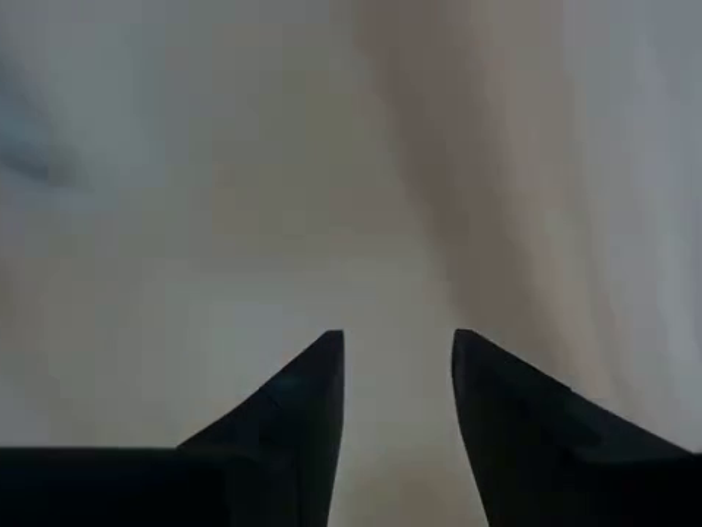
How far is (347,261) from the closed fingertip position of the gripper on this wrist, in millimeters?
39

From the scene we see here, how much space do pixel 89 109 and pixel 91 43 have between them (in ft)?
0.048

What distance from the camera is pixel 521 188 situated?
5.74 inches

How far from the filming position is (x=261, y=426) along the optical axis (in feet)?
0.204

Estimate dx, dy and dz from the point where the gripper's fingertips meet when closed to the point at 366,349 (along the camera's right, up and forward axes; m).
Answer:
(-0.007, -0.008, 0.042)

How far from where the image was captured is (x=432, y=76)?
5.08 inches

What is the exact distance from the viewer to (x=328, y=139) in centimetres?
12.8

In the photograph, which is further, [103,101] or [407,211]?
[407,211]

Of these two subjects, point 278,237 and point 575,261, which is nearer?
point 278,237

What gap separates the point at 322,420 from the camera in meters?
0.074

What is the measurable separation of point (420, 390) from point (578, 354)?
6.2 centimetres

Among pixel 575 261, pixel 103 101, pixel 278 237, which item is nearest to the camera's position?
pixel 103 101

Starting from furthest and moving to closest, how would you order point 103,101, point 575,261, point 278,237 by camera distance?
1. point 575,261
2. point 278,237
3. point 103,101

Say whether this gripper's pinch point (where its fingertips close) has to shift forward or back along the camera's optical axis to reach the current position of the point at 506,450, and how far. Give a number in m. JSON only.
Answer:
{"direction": "back", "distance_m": 0.033}

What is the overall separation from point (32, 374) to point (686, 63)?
0.698ft

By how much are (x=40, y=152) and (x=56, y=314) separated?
0.138 ft

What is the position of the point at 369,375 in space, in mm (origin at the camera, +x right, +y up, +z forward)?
(6, -36, 155)

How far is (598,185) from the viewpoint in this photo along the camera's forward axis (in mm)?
152

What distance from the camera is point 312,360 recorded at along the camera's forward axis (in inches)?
3.38

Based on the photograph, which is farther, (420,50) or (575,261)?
(575,261)

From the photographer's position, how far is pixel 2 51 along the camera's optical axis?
106 mm

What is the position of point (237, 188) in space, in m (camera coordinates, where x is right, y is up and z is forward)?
(-0.030, 0.020, 0.127)

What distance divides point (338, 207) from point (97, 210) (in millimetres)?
62

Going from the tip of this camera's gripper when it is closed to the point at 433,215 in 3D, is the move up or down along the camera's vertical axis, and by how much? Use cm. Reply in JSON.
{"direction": "up", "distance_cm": 3.3}

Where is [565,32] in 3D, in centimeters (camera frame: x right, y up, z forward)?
(6.1, 6.5, 13.3)

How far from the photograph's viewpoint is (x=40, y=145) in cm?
11.3

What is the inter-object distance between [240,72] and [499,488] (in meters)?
0.107
